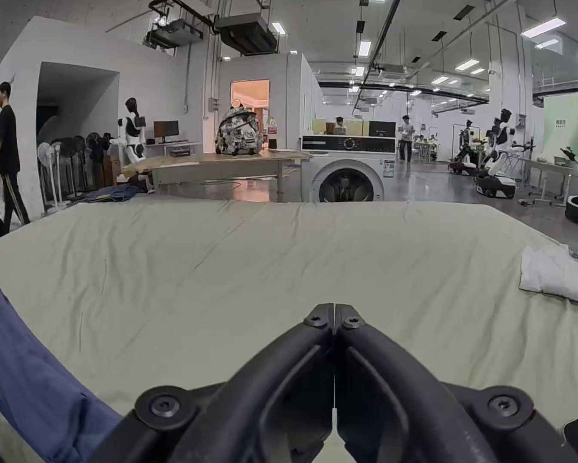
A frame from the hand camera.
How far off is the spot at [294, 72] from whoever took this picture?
548.1 cm
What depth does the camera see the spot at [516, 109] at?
370.6 cm
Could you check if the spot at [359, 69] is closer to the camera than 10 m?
yep
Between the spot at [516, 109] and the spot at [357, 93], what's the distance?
491.8 cm
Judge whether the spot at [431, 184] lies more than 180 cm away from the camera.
yep
